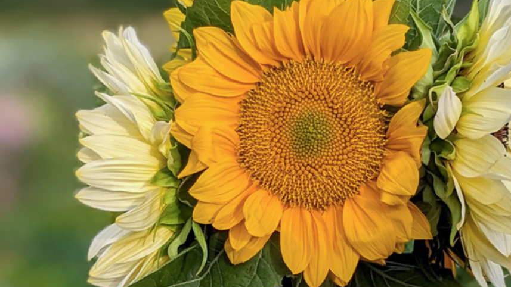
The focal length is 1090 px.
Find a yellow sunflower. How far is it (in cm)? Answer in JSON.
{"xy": [304, 131], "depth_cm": 53.2}
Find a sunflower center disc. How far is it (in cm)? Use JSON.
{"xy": [312, 133], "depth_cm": 53.2}
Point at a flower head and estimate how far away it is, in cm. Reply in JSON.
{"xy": [506, 134], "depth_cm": 53.6}
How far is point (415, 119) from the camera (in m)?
0.509
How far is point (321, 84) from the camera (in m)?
0.528
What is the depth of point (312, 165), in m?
0.533
